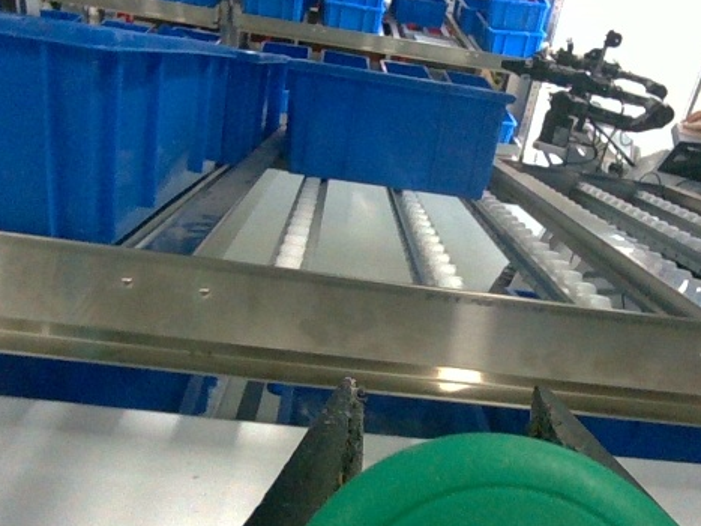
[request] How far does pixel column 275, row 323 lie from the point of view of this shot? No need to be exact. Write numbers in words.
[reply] forty-five centimetres
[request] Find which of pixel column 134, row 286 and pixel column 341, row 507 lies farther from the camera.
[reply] pixel column 134, row 286
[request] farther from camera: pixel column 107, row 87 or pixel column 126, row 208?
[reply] pixel column 126, row 208
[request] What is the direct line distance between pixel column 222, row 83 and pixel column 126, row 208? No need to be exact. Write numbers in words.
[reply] thirty-two centimetres
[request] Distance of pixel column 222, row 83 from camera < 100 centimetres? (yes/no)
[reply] yes
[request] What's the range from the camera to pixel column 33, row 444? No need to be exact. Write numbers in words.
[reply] fifty-one centimetres
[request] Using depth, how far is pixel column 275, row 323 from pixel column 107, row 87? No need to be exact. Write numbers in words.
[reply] twenty-one centimetres
